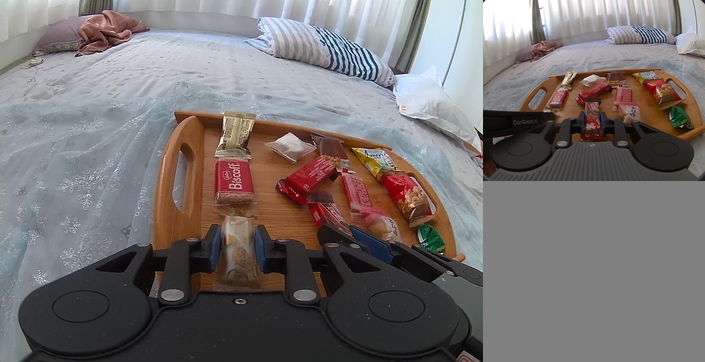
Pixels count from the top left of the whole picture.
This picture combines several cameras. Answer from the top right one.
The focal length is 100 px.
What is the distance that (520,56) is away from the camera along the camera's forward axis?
0.96m

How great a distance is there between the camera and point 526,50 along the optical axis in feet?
3.09

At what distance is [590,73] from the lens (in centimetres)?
30.6

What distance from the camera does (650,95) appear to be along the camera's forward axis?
0.20 m

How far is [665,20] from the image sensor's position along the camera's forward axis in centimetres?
105.8

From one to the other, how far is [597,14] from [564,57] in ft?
3.41

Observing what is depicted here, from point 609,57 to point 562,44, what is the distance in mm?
1231

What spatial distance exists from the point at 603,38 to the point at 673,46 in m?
0.96

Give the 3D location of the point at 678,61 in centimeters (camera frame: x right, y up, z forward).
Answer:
(47.5, 14.9, 41.5)

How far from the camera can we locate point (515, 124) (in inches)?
2.41

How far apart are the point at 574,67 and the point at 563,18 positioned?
4.385ft

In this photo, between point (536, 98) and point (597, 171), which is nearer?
point (597, 171)

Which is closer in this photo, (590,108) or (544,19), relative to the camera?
(590,108)

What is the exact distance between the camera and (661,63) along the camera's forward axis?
1.039 ft

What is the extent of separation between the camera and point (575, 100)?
0.737 feet

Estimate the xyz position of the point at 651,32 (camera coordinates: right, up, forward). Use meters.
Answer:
(0.699, 0.664, 0.955)

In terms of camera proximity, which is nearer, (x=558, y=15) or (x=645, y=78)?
(x=645, y=78)
